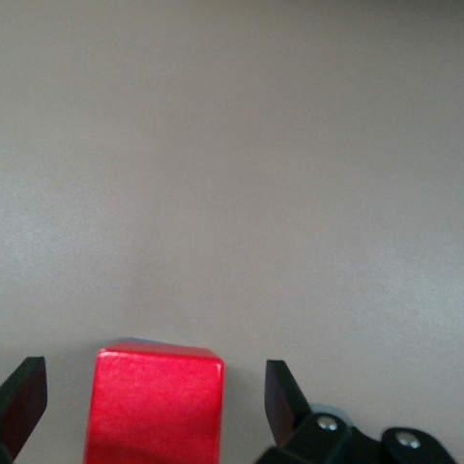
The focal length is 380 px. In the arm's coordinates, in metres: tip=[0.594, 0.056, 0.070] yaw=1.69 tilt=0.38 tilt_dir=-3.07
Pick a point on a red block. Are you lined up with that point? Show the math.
Red block: at (157, 393)
Going straight down, the gripper lands at: (160, 368)
Offset right in the picture ≈ -0.001 m
Offset up in the picture ≈ -0.011 m
Picture right, in the arm's axes = (cos(yaw), sin(yaw)) = (cos(1.69), sin(1.69)) = (-0.119, 0.993)
Picture up, in the arm's axes = (-sin(yaw), cos(yaw)) = (-0.993, -0.119)
Move = offset right × picture right + offset up × picture up = -0.001 × (-0.119, 0.993) + (-0.011) × (-0.993, -0.119) = (0.011, 0.000) m
Goal = tip + move = (0.594, 0.056) + (0.011, 0.000) = (0.605, 0.056) m
Distance to move = √(0.011² + 0.000²) = 0.011 m
Lined up (within 0.02 m)? 0.011 < 0.02, so yes
